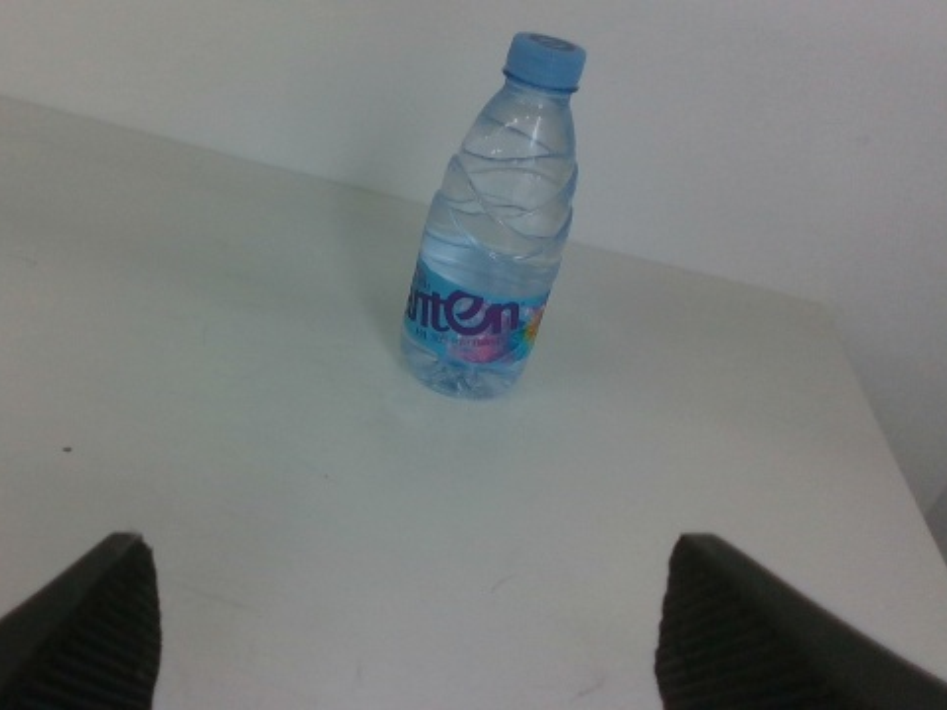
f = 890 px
If the photo were read like a map with north at the top, which of the bottle at <498, 223> or the blue cap at <547, 60> would be further south? the bottle
From the camera's view, which side of the gripper, left or right, is the same side the blue cap at <547, 60> is on? right
